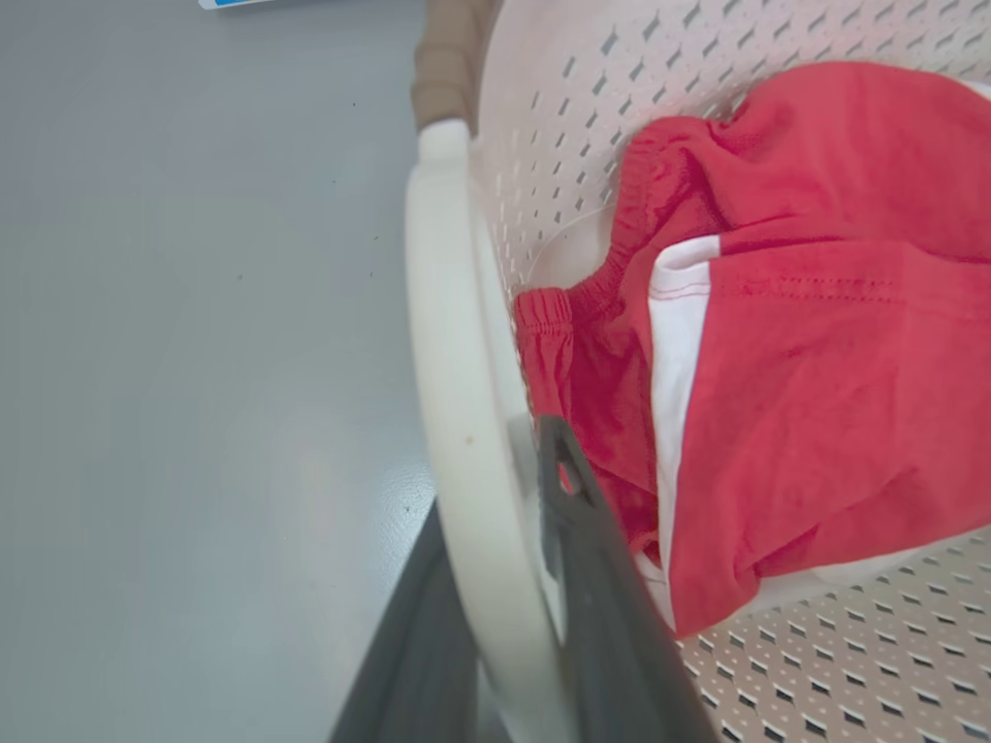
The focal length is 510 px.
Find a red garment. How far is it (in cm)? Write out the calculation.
Pixel: (888, 215)
Endpoints: (754, 89), (882, 553)
Size in the image = sqrt((882 - 754)**2 + (553 - 89)**2) = 481 px
True size ~ 14.9 cm
Distance from the camera = focal length * true size / size in the image = 510 * 14.9 / 481 = 15.8 cm
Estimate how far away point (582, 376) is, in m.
0.18
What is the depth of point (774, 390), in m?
0.14
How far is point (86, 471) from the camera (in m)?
0.36
